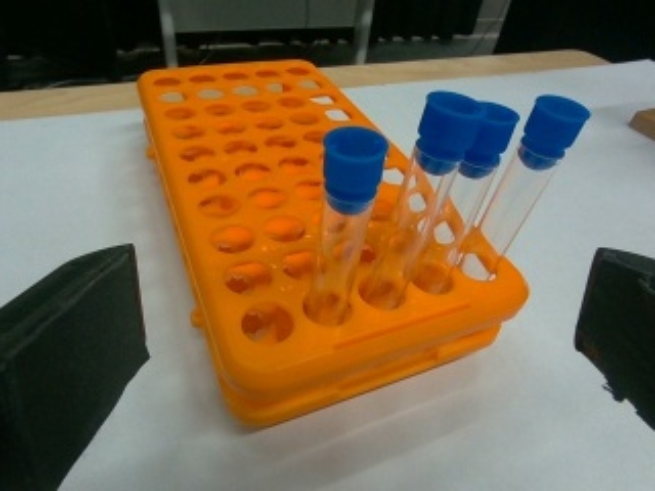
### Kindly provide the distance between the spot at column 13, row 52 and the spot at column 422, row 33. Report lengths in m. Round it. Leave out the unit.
1.90

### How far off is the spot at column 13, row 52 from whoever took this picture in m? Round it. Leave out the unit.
1.61

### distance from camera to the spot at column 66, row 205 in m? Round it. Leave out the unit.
0.26

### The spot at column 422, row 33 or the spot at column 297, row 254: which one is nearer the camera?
spot at column 297, row 254

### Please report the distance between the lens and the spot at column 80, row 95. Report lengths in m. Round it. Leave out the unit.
0.39

